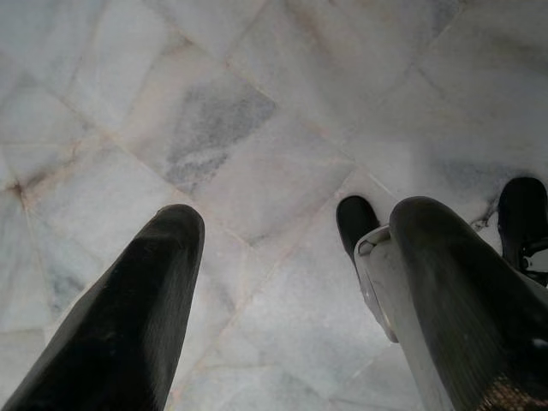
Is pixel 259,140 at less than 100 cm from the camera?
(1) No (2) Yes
2
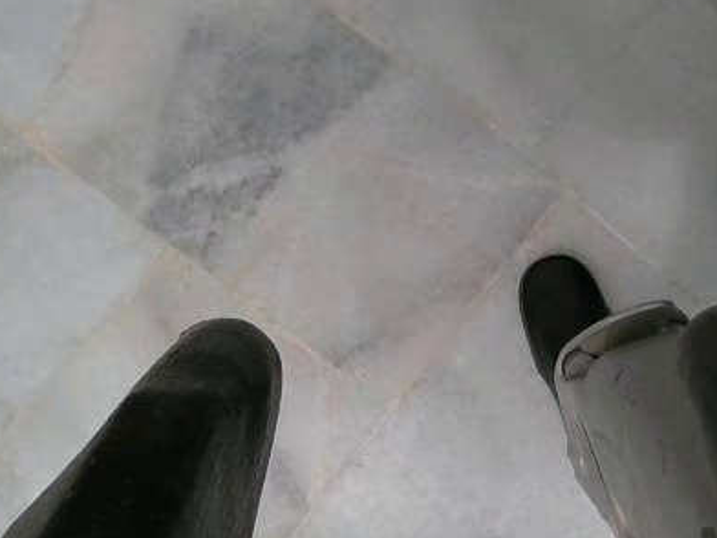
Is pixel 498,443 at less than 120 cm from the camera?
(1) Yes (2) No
1
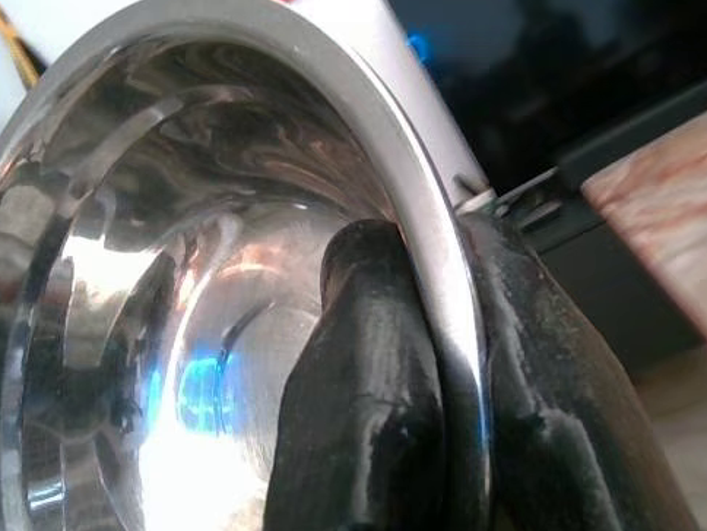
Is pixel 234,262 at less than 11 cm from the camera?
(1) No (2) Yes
1
